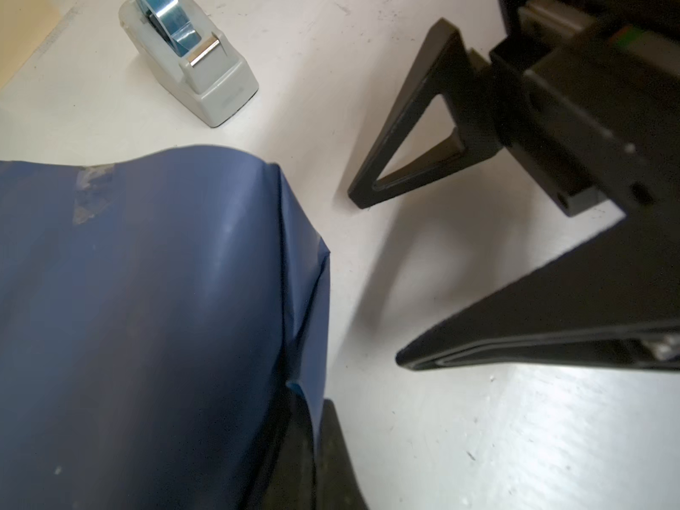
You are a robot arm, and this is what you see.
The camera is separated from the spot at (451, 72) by 12.2cm.
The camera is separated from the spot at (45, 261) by 10.2cm.
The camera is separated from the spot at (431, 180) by 16.2cm.
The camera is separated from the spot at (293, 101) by 22.2cm.
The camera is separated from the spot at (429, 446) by 13.6cm.
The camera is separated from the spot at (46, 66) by 30.4cm.
